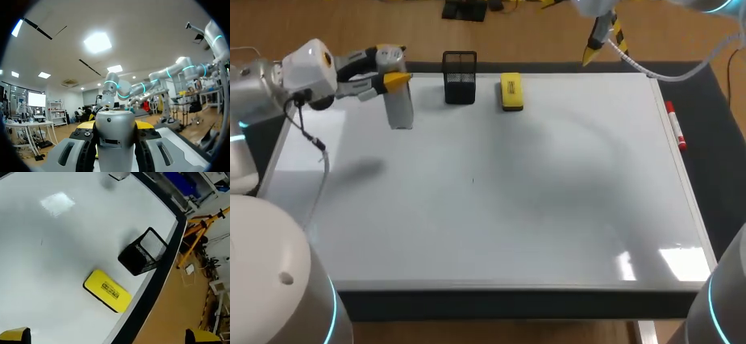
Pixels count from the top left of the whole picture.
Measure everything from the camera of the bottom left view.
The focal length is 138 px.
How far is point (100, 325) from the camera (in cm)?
29.3
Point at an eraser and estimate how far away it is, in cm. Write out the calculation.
Location: (106, 290)
Opposite edges: (89, 275), (127, 306)
Span in pixels = √((127 − 89)² + (306 − 275)²) = 49 px
Physical span ≈ 11.2 cm
Distance = focal length × physical span ÷ span in pixels = 138 × 11.2 ÷ 49 = 31.5 cm
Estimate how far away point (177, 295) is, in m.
1.544
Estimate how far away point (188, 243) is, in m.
1.661
